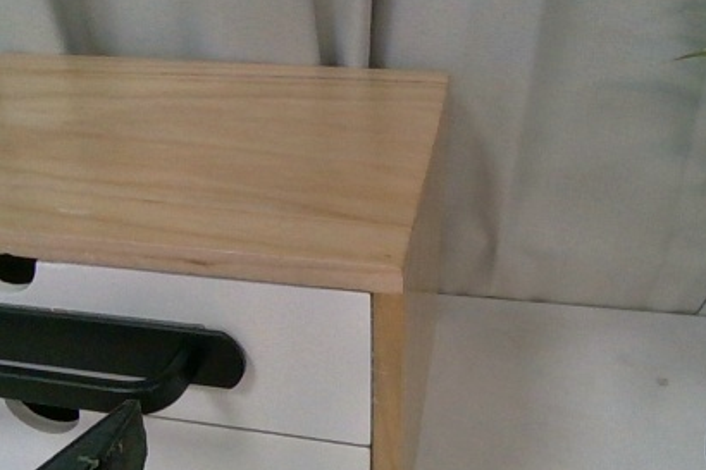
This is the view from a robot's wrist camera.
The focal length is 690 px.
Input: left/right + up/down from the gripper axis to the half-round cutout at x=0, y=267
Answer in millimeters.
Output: left 166 mm, down 83 mm
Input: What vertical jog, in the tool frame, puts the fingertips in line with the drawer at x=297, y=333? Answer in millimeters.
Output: down 92 mm
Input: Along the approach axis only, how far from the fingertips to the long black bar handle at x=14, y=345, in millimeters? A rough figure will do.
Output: 160 mm
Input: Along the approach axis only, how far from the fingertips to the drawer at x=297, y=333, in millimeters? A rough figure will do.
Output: 147 mm
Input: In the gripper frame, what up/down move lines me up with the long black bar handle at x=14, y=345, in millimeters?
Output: down 107 mm
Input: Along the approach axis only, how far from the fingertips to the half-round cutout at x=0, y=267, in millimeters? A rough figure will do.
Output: 184 mm
